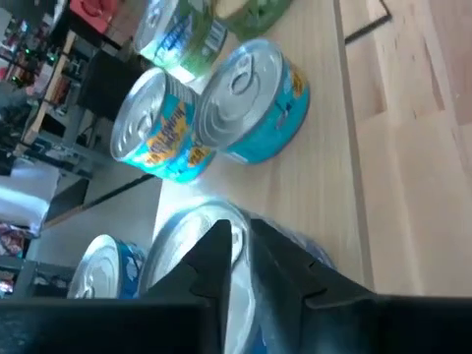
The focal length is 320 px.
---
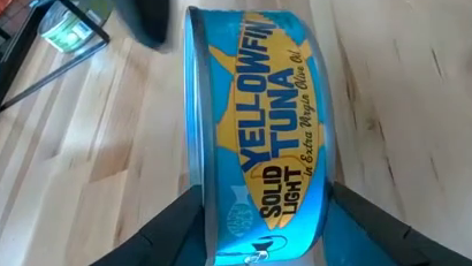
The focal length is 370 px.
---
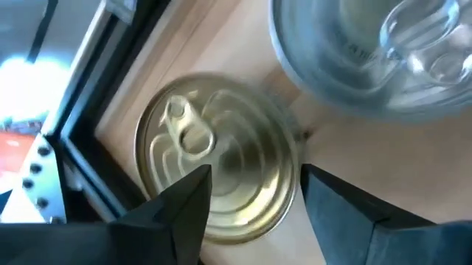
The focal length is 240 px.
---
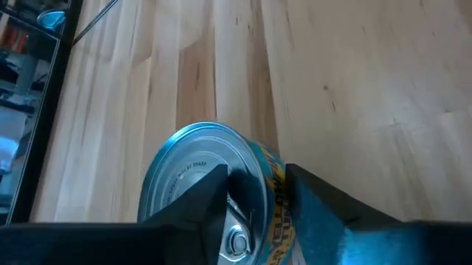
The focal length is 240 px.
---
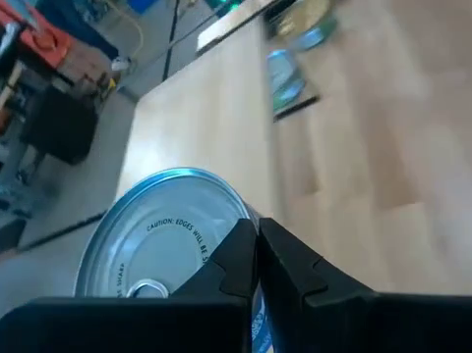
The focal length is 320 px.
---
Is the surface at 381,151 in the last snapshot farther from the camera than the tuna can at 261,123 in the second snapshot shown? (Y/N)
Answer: Y
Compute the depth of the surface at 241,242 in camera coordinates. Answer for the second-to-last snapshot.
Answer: about 0.10 meters
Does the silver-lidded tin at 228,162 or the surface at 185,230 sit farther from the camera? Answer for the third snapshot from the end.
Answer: the silver-lidded tin at 228,162
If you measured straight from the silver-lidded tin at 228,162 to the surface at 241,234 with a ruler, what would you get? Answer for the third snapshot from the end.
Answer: about 0.04 meters
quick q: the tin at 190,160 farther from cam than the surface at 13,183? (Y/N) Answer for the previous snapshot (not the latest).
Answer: N
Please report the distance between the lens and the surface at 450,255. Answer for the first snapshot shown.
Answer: about 0.26 meters
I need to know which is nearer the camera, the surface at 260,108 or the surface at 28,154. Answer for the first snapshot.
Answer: the surface at 260,108
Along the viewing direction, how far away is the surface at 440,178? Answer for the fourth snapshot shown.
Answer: about 0.09 meters
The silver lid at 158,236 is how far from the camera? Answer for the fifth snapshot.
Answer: about 0.13 meters
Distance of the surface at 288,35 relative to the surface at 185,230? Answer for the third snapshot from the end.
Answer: about 0.08 meters
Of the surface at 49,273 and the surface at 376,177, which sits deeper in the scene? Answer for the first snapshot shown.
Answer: the surface at 49,273
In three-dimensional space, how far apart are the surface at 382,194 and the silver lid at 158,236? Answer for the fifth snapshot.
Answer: about 0.26 meters
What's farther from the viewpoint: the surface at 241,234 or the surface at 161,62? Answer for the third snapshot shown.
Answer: the surface at 161,62
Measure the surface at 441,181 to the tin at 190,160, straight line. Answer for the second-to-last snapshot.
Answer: about 0.11 meters
